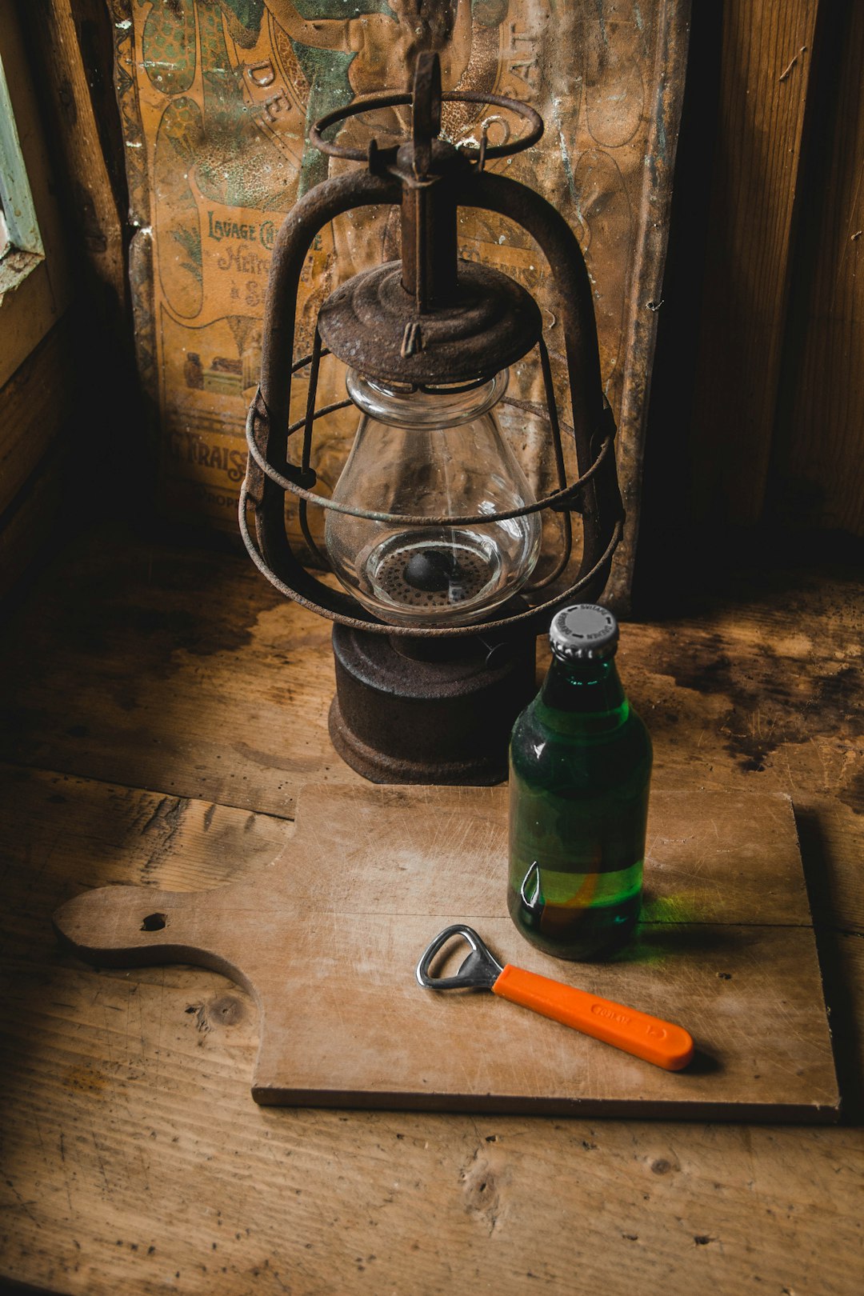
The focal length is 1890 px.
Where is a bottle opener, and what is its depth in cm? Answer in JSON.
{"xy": [560, 1003], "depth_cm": 83.2}
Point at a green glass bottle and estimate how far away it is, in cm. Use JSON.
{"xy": [578, 798], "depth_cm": 82.7}
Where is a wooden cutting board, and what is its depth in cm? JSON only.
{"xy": [489, 1045], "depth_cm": 83.2}
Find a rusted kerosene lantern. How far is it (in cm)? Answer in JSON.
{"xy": [432, 454], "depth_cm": 97.4}
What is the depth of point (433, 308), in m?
0.827
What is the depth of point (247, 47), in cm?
101.2
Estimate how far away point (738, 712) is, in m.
1.025
